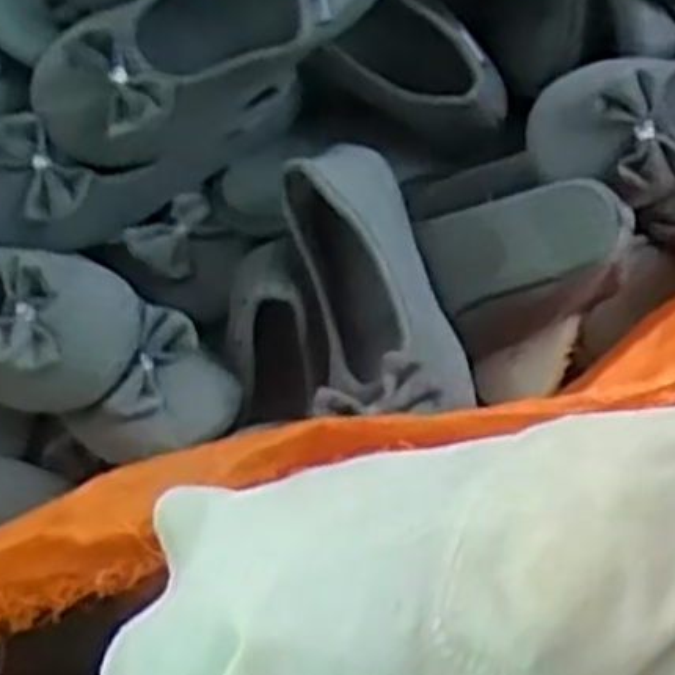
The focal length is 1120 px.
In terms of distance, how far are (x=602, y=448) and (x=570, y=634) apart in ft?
0.225

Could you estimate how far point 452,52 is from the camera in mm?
760

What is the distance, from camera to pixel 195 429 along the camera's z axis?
711mm

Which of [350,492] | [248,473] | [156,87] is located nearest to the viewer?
[350,492]

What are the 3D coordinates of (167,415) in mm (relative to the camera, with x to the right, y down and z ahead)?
(-107, 49, 712)

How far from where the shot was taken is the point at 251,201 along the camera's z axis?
810 mm

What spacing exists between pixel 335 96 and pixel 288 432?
0.320 m

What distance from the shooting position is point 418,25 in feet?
2.524

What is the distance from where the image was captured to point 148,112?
72.6 centimetres

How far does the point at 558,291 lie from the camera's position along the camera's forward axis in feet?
2.231

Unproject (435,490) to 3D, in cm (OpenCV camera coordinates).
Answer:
(3.4, 5.4, 38.9)

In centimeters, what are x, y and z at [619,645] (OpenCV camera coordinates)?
(8.9, 9.8, 34.7)

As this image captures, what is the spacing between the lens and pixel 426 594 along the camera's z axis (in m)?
0.357

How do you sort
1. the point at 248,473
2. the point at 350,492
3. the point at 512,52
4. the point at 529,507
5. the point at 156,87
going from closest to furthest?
the point at 529,507
the point at 350,492
the point at 248,473
the point at 156,87
the point at 512,52

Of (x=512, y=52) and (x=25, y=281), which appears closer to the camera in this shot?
(x=25, y=281)

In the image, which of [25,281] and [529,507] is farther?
[25,281]

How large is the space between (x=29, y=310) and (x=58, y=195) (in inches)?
3.56

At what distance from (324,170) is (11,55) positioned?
0.247 m

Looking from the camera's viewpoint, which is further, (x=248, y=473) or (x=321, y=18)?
(x=321, y=18)

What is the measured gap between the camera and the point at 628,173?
27.38 inches

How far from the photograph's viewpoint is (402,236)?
0.711 m

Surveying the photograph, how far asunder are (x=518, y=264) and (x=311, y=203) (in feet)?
0.444

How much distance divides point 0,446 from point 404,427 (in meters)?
0.328
